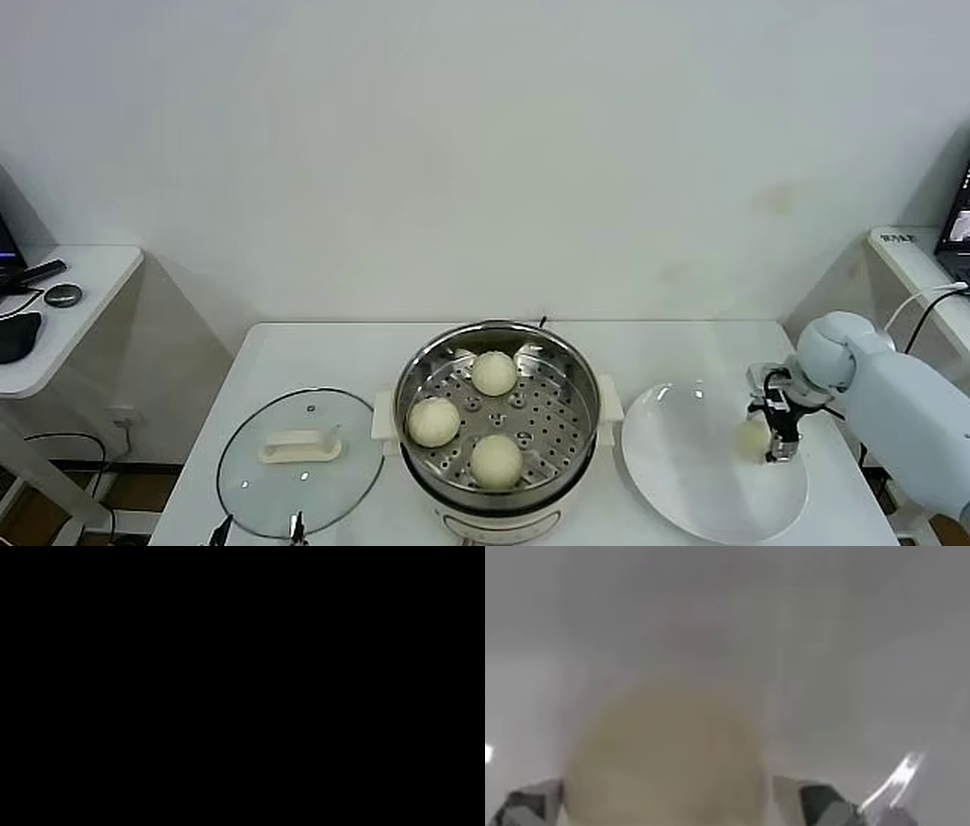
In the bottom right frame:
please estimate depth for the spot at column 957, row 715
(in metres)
0.264 m.

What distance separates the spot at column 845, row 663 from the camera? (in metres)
0.247 m.

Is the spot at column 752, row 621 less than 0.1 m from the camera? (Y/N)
N.

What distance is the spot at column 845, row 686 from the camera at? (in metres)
0.248 m.

